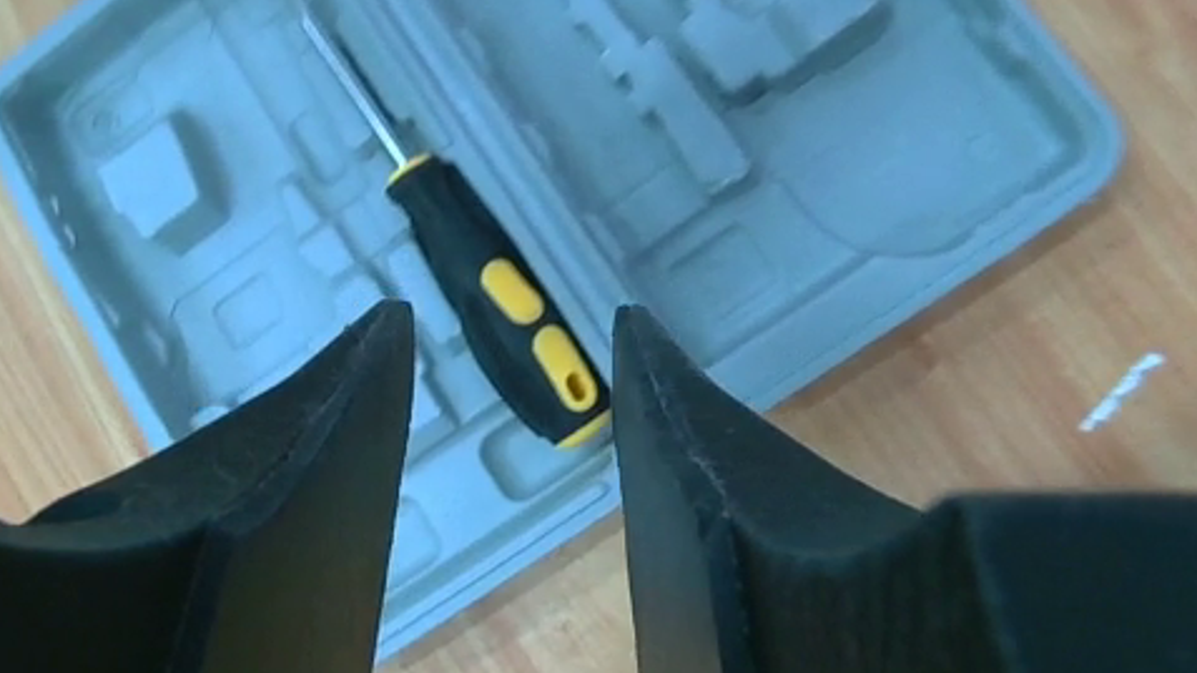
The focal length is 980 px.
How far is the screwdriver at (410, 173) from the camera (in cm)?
26.2
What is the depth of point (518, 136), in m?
0.252
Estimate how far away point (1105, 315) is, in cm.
24.2
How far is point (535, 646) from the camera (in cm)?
26.2
